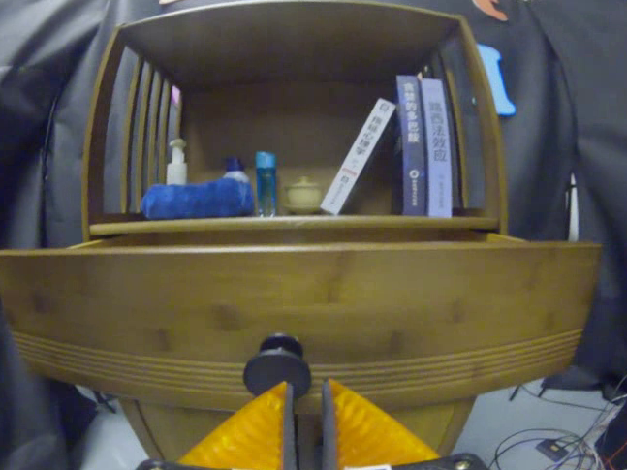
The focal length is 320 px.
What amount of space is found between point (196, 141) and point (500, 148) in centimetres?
62.3

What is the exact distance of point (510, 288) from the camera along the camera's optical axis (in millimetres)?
140

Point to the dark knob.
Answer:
(277, 362)

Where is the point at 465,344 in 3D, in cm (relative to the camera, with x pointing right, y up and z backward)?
(8.0, -6.4, -14.3)

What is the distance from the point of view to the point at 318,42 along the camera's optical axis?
19.08 inches

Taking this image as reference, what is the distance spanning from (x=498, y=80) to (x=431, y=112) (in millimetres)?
628

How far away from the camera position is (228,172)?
636 mm

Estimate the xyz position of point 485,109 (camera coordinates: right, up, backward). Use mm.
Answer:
(237, 206, -364)

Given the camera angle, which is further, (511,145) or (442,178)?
(511,145)

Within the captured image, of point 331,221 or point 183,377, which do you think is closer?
point 183,377

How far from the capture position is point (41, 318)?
0.15m

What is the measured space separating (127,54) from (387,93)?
0.73 metres

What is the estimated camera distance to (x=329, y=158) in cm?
70.3

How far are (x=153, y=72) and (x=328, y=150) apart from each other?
428 mm

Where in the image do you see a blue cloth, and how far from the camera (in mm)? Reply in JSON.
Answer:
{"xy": [198, 199], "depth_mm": 438}

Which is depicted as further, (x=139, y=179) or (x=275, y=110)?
(x=275, y=110)

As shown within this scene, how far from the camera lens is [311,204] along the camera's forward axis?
60.2 centimetres

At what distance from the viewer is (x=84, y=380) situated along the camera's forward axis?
0.472 feet

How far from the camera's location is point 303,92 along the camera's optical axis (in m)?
0.69
